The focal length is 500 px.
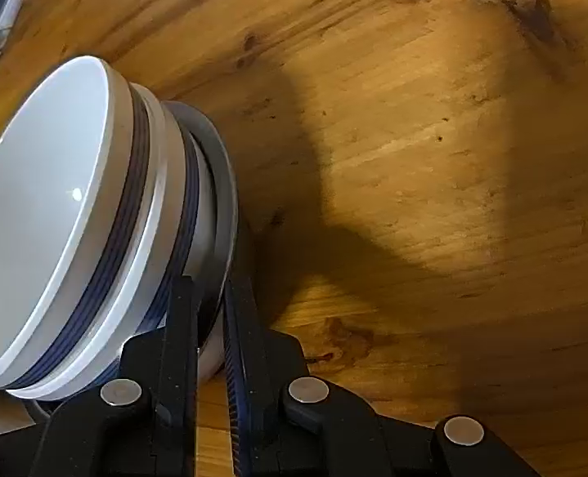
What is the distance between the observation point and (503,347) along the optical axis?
12.3 centimetres

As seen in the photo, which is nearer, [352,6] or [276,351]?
[276,351]

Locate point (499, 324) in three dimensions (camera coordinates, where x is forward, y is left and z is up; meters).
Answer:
(0.126, -0.055, -0.024)

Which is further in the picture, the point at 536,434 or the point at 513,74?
the point at 513,74

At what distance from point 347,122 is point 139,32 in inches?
8.09

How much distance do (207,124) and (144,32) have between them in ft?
0.655

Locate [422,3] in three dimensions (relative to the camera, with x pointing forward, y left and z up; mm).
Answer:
(168, -51, 84)

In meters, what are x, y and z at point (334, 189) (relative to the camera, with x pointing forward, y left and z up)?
(0.173, -0.014, 0.017)

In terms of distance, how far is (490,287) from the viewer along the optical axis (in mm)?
130

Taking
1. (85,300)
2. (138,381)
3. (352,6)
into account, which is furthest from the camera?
(352,6)

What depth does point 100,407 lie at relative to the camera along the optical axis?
75 mm

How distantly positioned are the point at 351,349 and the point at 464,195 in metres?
0.056

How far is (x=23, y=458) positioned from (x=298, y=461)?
43 millimetres

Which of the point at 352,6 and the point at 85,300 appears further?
the point at 352,6

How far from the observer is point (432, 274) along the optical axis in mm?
143

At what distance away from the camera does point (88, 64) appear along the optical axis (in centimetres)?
13.7

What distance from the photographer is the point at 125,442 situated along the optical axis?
0.241ft

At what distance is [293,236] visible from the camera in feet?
0.585

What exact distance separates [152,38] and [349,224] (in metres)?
0.209

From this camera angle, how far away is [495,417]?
0.119 metres

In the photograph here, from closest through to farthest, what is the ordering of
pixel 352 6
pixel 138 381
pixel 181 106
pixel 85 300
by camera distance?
pixel 138 381 < pixel 85 300 < pixel 181 106 < pixel 352 6

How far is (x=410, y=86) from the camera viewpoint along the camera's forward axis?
6.45 inches

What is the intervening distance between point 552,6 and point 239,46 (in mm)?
151
